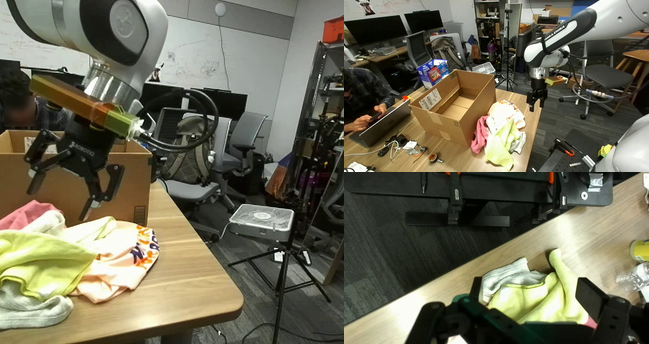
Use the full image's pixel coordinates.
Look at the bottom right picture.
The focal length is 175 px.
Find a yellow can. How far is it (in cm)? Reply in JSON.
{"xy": [640, 250], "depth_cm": 52.9}
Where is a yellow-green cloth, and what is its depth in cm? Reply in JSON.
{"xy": [546, 301], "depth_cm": 37.7}
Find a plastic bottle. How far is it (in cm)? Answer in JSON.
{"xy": [633, 276], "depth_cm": 54.7}
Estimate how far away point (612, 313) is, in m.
0.094
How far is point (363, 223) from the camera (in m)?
0.954
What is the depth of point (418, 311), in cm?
37.7
